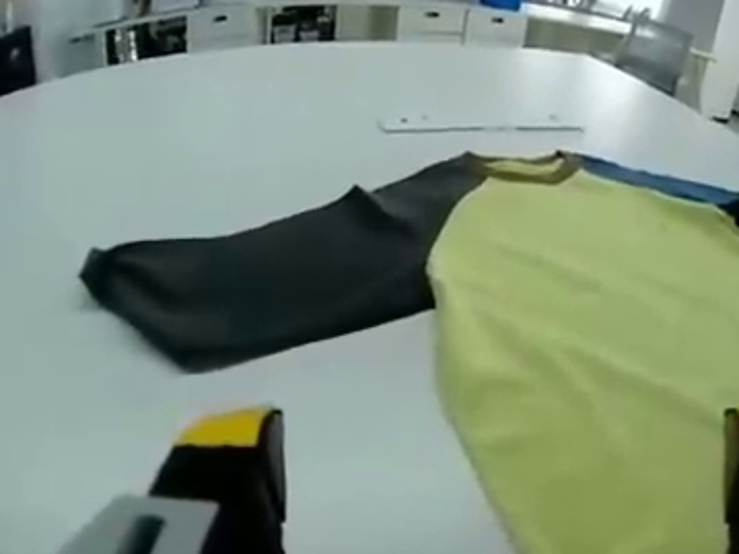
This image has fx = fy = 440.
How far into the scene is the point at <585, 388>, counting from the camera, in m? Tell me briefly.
The distance between the lens and the point at <585, 388> is 0.222 meters.

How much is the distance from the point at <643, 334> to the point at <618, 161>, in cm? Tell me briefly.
The estimated distance from the point at <618, 161> to the point at <643, 334> is 31.7 centimeters.

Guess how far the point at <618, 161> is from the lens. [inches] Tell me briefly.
The distance from the camera to the point at <618, 161> is 18.4 inches.

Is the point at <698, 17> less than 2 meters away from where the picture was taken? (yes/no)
no

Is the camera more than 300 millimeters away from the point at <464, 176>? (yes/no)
yes

